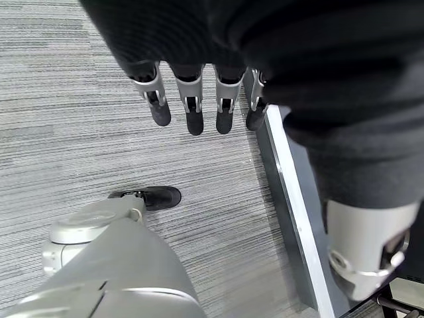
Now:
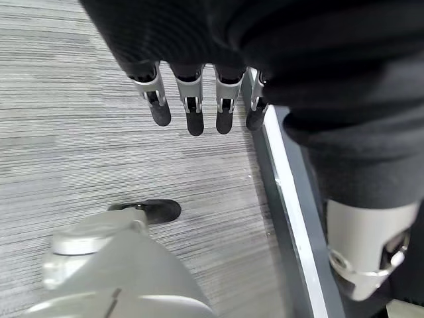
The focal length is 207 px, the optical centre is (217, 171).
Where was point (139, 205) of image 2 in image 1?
[139, 192]
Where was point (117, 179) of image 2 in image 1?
[117, 166]
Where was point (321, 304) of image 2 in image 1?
[322, 283]
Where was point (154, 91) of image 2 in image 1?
on the gripper
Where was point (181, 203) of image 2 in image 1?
[182, 188]
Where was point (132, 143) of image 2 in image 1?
[129, 130]
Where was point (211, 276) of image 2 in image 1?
[213, 259]
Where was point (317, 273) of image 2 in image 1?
[317, 253]
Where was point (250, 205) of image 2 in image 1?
[250, 189]
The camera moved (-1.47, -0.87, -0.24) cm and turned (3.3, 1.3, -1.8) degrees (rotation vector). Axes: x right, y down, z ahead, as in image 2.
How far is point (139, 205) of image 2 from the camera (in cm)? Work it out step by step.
Match in image 1: (139, 192)
Lens distortion: small
Corrected for the turn = (139, 192) rotated by (-3.3, -1.3, 1.8) degrees = (132, 202)
Disparity in x = 132 - 139 = -7 px, too small to triangulate
Estimated depth ≈ 52.6 cm
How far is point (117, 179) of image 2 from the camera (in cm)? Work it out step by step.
Match in image 1: (117, 166)
Lens distortion: small
Corrected for the turn = (117, 166) rotated by (-3.3, -1.3, 1.8) degrees = (111, 175)
Disparity in x = 111 - 117 = -6 px, too small to triangulate
Estimated depth ≈ 53.5 cm
